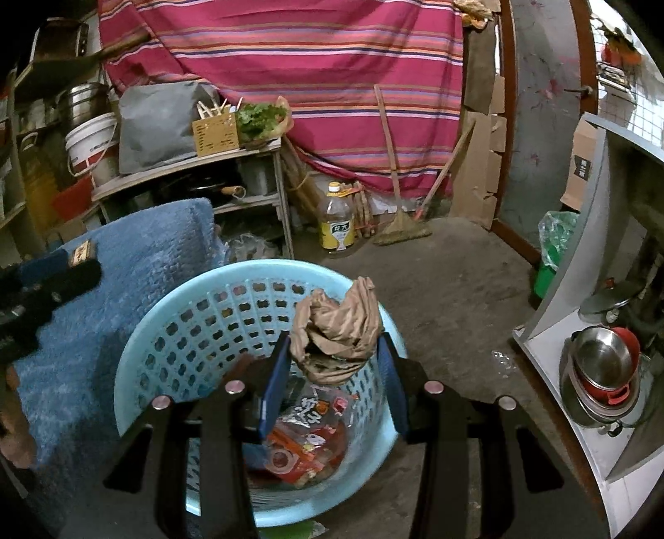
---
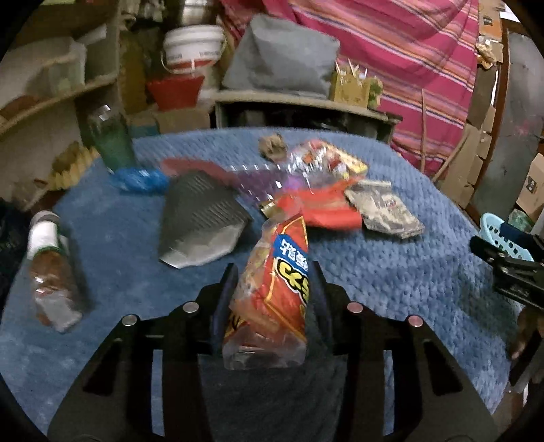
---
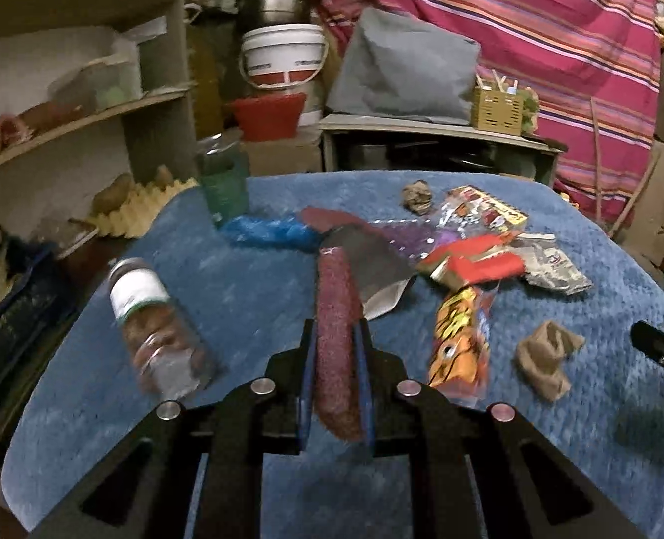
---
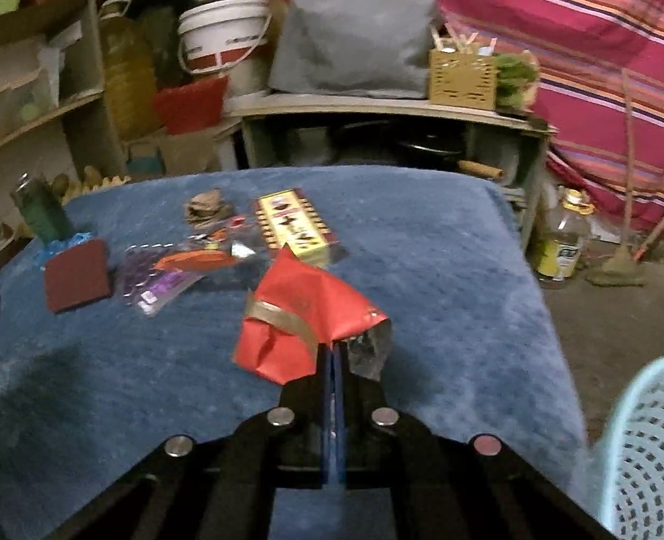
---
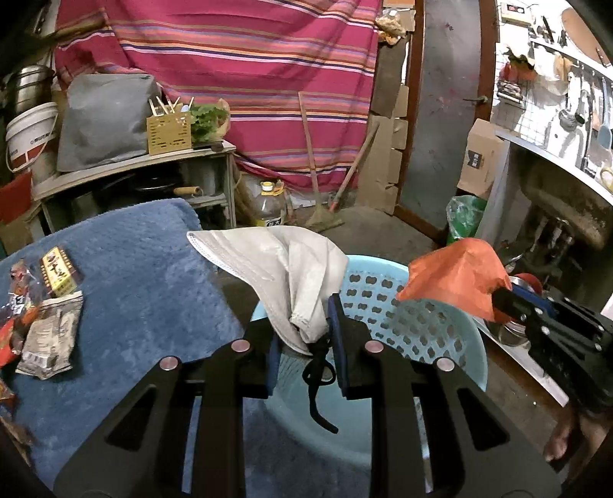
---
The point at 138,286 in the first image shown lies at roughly 25.1 centimetres from the camera.
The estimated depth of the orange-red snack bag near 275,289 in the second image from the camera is 9.7 centimetres.
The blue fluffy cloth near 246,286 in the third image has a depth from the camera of 29.6 centimetres.
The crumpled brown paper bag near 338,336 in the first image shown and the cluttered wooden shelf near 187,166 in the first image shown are 81.5 centimetres apart.
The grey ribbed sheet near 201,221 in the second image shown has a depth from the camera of 16.3 centimetres.
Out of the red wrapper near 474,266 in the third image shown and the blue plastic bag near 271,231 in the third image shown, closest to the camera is the red wrapper.
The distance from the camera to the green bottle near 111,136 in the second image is 20.7 centimetres.
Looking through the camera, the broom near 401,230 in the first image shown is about 127.8 centimetres away.
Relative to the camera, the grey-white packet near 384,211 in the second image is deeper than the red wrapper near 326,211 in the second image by 5.2 centimetres.
